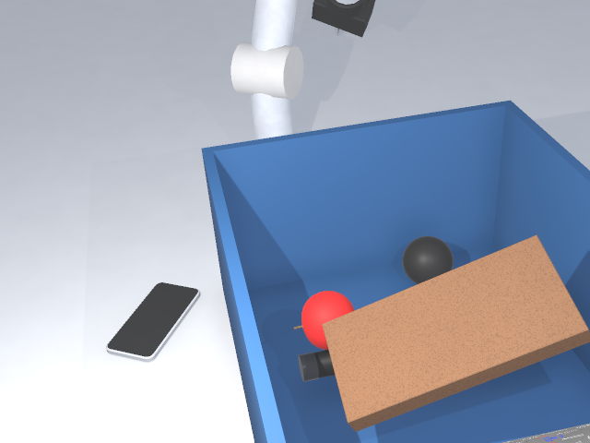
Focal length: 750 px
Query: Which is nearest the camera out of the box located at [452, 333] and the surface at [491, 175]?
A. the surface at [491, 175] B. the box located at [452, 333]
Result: B.
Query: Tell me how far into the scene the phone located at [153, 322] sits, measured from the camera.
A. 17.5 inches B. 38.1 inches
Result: B.
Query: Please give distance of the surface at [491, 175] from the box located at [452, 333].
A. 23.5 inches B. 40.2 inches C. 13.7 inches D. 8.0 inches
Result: C.
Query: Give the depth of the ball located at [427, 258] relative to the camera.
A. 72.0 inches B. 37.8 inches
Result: B.
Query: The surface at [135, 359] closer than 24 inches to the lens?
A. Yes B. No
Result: B.
